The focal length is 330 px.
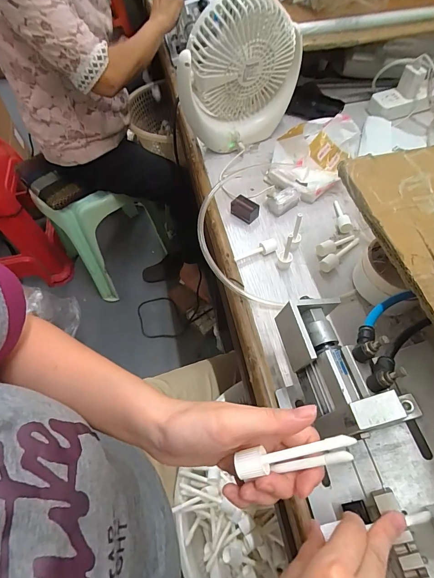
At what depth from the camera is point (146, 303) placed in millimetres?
1267

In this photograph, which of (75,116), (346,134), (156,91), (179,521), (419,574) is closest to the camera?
(419,574)

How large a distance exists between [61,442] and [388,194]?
13.86 inches

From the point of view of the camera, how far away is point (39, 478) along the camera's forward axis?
0.641 feet

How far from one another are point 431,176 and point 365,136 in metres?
0.321

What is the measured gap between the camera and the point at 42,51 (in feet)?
1.998

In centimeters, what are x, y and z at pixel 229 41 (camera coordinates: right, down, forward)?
(1.8, -36.1, 46.8)

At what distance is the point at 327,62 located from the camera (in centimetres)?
70.8

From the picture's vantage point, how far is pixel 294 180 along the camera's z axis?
0.491 m

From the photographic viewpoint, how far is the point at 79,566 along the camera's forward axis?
192 mm

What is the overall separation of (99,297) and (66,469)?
3.804 feet

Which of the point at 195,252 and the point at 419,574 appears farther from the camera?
the point at 195,252

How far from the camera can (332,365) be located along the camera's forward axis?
0.278 metres

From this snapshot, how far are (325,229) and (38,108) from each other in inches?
28.13

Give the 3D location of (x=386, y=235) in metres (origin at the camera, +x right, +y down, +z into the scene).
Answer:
(0.154, -0.049, 0.291)

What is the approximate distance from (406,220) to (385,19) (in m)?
0.465

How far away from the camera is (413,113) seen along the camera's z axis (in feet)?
1.952

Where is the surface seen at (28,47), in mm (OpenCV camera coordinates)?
(-363, -468, 631)

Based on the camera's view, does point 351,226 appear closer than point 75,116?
Yes

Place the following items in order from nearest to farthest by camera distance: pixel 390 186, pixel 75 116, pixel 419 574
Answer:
pixel 419 574, pixel 390 186, pixel 75 116

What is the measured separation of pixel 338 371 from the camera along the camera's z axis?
0.275 m

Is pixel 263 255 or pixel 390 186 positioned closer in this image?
pixel 390 186

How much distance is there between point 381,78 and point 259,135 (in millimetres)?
297
